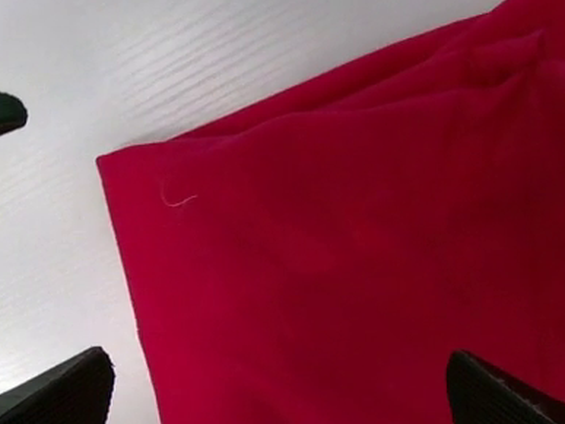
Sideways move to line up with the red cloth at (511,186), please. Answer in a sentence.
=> The TCP must translate sideways to align with the red cloth at (511,186), by 84 mm right.
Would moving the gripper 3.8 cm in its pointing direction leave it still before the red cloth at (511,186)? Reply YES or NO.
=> YES.
